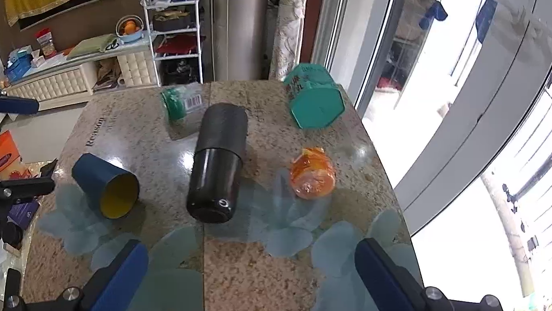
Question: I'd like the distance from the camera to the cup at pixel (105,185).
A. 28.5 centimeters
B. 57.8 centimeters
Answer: A.

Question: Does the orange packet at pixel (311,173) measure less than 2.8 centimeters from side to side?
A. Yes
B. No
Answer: B.

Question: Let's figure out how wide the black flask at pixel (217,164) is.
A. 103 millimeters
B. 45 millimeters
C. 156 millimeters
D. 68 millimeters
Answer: D.

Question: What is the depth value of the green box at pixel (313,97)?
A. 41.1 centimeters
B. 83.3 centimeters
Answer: A.

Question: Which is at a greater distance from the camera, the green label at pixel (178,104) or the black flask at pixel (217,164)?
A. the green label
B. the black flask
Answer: A.

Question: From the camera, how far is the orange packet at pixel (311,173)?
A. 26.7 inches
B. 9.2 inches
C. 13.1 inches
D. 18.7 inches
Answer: C.

